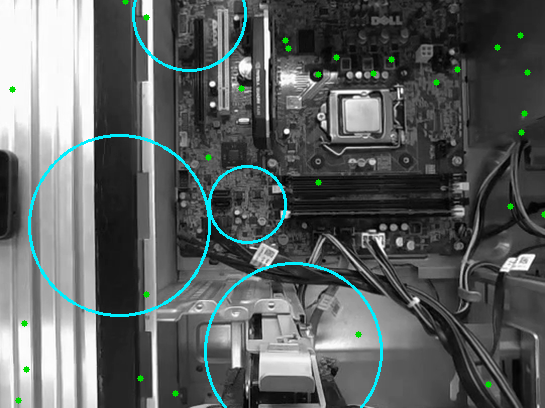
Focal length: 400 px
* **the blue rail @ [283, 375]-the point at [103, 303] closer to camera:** the blue rail @ [283, 375]
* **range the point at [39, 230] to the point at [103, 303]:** 22 cm
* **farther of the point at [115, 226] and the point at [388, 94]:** the point at [388, 94]
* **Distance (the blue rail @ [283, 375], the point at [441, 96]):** 31 cm
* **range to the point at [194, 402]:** 34 cm
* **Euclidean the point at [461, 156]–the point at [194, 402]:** 32 cm
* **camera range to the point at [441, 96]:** 35 cm
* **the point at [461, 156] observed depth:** 35 cm
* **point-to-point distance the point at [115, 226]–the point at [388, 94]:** 26 cm
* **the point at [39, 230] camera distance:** 35 cm
